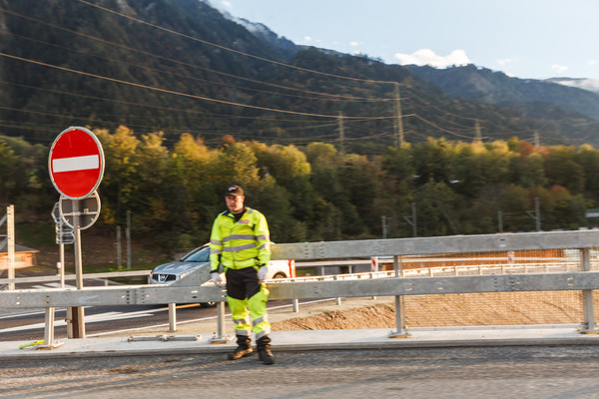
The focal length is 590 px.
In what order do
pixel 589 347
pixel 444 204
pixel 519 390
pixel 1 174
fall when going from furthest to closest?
pixel 444 204, pixel 1 174, pixel 589 347, pixel 519 390

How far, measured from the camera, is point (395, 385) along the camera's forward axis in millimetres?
4715

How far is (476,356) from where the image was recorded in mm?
5590

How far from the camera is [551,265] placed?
761cm

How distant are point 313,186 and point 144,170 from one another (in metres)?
21.9

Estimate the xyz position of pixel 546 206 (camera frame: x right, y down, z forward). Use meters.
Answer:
(33.26, 1.01, 79.06)

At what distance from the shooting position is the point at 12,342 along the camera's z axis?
7.14m

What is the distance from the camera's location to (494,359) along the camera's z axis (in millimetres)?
5449

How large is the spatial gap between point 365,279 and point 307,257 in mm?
688

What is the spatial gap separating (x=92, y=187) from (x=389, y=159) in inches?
2897

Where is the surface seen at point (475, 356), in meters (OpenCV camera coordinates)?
(1.68, 1.50, 5.59)

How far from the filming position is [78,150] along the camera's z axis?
7141 millimetres

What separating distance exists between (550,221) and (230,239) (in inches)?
3136

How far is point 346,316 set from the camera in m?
13.5

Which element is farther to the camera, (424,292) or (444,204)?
(444,204)

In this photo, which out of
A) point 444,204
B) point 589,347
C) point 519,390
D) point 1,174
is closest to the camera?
point 519,390

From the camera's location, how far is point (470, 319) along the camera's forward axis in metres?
7.84

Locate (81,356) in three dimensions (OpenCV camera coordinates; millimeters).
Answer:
(-2308, 1664, 6215)

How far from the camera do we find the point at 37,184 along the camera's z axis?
5306 centimetres

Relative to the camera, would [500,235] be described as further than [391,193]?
No

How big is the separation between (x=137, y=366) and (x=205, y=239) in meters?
46.0

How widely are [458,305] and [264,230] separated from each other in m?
3.24
